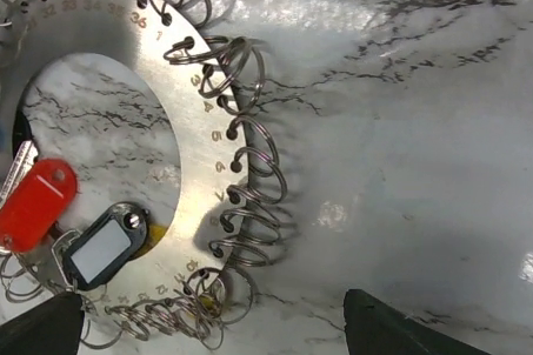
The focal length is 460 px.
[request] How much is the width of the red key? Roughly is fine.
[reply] 22 millimeters.
